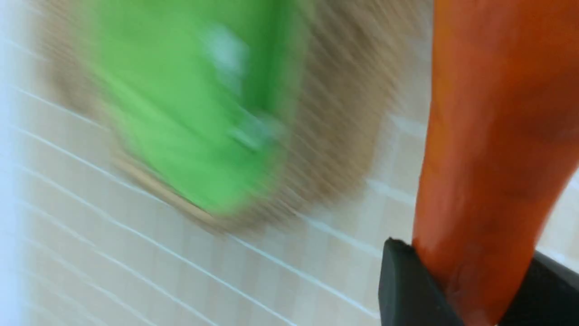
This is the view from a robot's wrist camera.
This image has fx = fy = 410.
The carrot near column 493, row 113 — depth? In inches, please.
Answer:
3.0 in.
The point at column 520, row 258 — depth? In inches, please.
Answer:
3.6 in.
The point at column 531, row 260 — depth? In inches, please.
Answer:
4.1 in.
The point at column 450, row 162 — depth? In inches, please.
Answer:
3.4 in.
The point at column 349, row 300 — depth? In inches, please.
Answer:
13.8 in.
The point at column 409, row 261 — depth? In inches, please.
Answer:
4.0 in.
